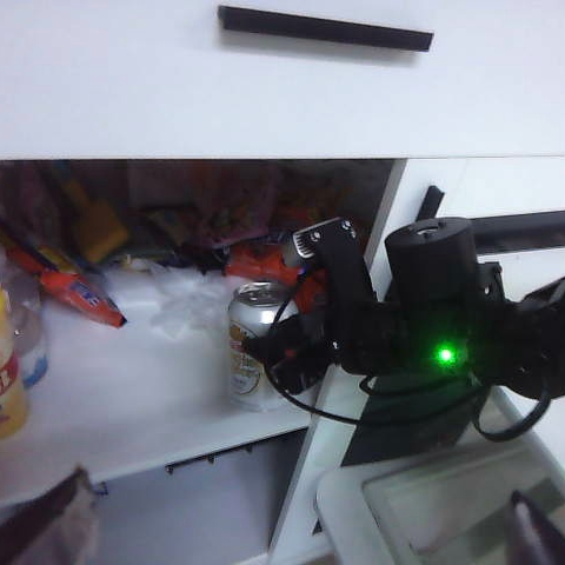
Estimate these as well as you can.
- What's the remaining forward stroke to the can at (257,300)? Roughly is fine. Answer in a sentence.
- The fingertips would come level with the can at (257,300) after a forward move of 36cm.
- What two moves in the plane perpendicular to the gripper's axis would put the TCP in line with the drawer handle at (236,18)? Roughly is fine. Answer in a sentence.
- Depth aside, aligning with the drawer handle at (236,18) needs a move of 6cm left and 6cm up.
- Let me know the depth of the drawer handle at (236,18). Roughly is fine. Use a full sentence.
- The distance between the camera and the drawer handle at (236,18) comes out to 33cm.
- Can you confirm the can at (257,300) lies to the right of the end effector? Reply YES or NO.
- NO.
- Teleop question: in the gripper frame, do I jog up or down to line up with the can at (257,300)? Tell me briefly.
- It's down in the gripper's frame.
